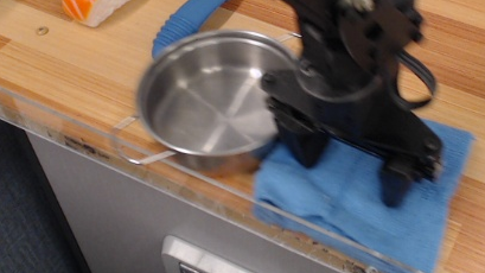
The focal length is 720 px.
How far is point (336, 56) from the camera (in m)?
0.294
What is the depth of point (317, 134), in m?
0.413
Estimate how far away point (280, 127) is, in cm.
38.6
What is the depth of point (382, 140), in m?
0.352
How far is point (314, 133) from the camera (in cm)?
40.8
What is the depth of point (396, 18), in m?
0.286
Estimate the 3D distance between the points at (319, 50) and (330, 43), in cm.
1.5
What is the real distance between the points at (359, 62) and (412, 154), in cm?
7.7
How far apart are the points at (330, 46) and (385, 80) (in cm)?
6.7
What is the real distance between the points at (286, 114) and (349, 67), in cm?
8.8
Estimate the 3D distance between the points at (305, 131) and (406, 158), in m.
0.063
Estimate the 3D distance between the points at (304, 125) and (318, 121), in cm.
2.8
